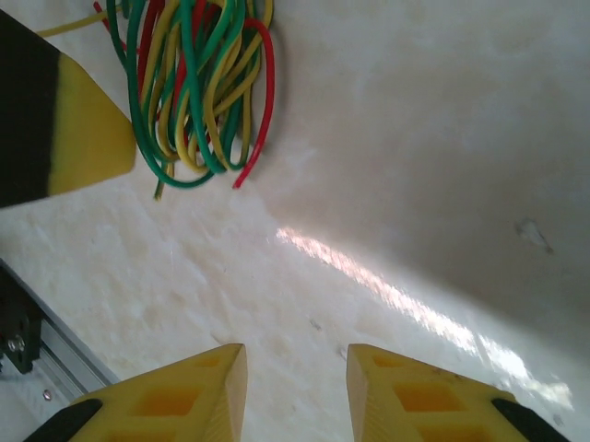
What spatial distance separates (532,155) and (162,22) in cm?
12.3

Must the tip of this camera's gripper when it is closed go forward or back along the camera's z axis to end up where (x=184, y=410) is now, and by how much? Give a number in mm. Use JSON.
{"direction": "back", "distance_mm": 22}

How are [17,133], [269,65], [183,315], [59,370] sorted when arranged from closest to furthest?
[17,133], [269,65], [183,315], [59,370]

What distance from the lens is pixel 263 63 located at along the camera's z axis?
0.142m

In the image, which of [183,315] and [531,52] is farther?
[183,315]

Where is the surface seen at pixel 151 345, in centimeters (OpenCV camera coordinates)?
(-8.5, 7.2, 21.5)

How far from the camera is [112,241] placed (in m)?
0.218

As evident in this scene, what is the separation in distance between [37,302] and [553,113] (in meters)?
0.350

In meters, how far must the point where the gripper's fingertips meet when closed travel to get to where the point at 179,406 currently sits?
0.032

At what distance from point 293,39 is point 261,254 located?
0.087 meters

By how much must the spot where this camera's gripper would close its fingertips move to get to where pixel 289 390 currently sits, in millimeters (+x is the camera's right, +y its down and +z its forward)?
(-3, 40, 70)

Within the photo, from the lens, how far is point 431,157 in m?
0.116

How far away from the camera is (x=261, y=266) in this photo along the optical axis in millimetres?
160

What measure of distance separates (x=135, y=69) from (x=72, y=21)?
0.117 meters

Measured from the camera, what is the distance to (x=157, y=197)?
7.41 inches

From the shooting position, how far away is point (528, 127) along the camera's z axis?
0.101 meters

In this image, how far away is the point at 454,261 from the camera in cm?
11.8

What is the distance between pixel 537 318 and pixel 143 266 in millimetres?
187

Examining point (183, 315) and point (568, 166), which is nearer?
point (568, 166)

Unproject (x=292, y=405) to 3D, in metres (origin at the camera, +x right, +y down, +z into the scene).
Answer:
(-0.001, 0.083, 0.165)

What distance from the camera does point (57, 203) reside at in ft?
0.804

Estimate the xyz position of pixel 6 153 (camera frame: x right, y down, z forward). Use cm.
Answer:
(-6.6, -1.6, 8.2)

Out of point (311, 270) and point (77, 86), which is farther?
point (311, 270)

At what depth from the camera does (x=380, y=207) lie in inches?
5.03

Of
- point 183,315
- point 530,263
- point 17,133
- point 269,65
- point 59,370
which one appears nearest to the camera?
point 17,133

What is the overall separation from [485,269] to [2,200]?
13.3cm

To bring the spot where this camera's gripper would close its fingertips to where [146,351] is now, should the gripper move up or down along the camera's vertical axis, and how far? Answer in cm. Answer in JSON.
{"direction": "down", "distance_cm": 4.1}
